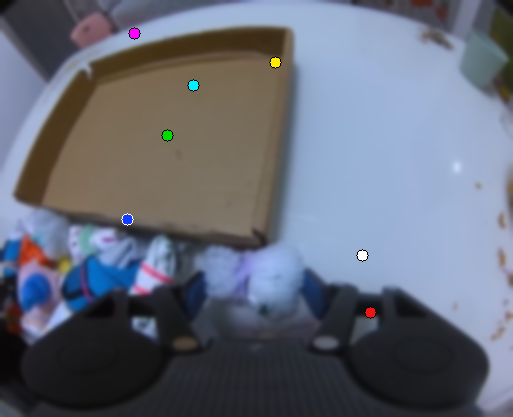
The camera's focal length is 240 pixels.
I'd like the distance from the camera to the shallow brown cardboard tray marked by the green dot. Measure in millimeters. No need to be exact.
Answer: About 220 mm
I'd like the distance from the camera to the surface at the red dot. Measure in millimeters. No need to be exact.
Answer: About 83 mm
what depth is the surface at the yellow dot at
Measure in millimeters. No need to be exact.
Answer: About 237 mm
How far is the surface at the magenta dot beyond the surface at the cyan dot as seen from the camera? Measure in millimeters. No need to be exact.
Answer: About 109 mm
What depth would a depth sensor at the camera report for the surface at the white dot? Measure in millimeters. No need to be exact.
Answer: About 170 mm
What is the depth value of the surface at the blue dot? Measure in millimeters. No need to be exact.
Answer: About 150 mm
